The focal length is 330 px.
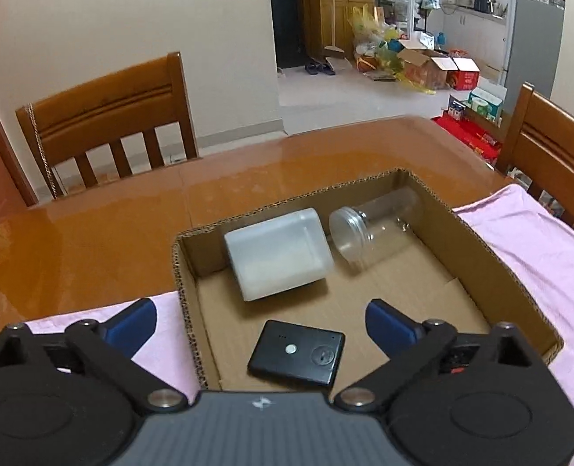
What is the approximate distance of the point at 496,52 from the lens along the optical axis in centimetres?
304.2

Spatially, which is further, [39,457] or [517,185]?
[517,185]

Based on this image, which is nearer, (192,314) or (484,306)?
(192,314)

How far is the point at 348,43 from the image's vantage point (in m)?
3.261

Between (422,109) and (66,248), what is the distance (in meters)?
2.671

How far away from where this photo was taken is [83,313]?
294 millimetres

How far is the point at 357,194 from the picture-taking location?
12.89 inches

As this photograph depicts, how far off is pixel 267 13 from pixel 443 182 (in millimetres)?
1716

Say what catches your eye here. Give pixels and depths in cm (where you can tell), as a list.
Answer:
- pink cloth [550,263]
- shallow cardboard box [462,231]: 27.2 cm
- white plastic container [279,255]: 27.4 cm
- clear jar [374,228]

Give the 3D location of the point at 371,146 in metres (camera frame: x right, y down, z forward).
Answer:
(0.141, -0.140, 0.513)

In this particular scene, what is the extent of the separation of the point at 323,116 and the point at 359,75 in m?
1.151

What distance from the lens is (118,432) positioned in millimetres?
46

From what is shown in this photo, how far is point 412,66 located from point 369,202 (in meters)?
3.067

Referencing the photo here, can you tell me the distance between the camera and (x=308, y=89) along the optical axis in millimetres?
2713

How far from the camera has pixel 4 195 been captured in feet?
4.567

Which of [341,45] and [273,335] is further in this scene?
[341,45]

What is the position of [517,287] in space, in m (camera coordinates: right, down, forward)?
(0.189, 0.045, 0.217)

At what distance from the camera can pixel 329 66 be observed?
10.224 ft
